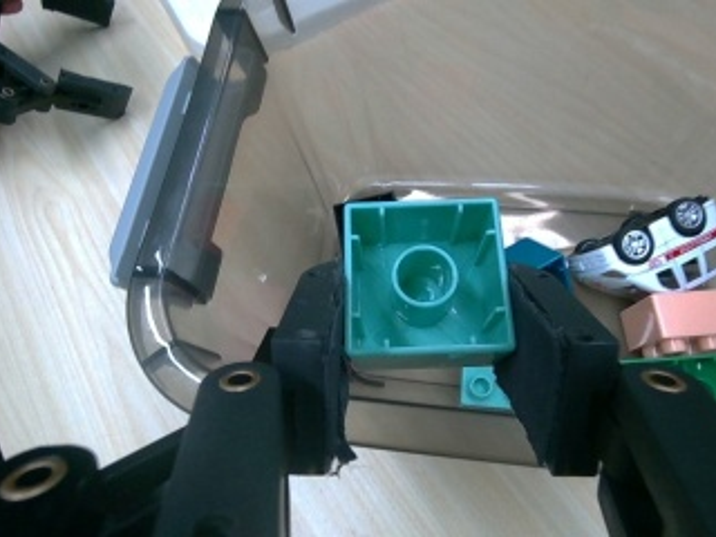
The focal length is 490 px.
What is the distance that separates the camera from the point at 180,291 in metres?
0.135

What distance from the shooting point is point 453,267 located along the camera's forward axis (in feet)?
0.306

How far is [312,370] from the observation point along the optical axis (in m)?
0.073

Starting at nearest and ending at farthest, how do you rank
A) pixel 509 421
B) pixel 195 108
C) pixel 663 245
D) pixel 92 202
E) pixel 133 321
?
pixel 509 421, pixel 133 321, pixel 195 108, pixel 663 245, pixel 92 202

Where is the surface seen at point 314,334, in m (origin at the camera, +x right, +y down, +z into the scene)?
(-0.006, 0.010, 0.074)

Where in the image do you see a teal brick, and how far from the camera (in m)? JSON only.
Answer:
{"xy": [426, 280], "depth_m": 0.109}

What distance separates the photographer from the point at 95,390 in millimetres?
255

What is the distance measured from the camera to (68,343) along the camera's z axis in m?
0.267

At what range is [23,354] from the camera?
268 mm

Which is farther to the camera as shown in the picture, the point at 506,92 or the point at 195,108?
the point at 506,92

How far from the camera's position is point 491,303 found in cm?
9.5

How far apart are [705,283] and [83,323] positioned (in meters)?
0.313

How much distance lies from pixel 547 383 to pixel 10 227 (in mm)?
331

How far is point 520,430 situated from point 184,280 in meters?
0.096

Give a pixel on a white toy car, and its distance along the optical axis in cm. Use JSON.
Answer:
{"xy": [652, 247], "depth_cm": 20.0}

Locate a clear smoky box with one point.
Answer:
(222, 146)

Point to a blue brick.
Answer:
(538,260)

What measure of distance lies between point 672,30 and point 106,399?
0.315m

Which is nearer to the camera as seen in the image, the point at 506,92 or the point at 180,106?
the point at 180,106

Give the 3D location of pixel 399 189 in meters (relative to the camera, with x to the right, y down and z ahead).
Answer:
(0.024, -0.045, 0.276)

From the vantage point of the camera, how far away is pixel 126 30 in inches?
14.06
